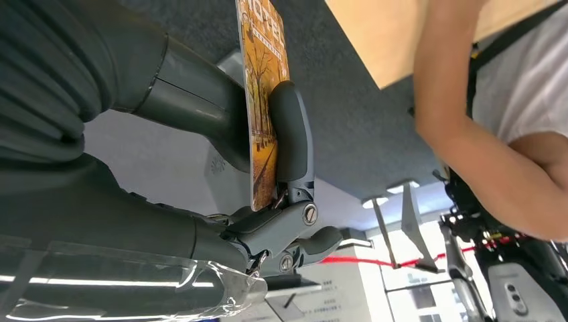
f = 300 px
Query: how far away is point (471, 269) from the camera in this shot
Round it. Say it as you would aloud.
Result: one hundred fifty-seven centimetres
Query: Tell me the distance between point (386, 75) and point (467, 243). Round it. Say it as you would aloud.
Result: one hundred forty-nine centimetres
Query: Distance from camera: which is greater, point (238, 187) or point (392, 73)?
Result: point (238, 187)
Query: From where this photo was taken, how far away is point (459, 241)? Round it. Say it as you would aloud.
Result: one hundred sixty-six centimetres
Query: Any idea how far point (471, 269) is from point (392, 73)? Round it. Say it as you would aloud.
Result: one hundred fifty-one centimetres
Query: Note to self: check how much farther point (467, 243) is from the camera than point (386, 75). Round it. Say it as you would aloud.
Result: one hundred nine centimetres
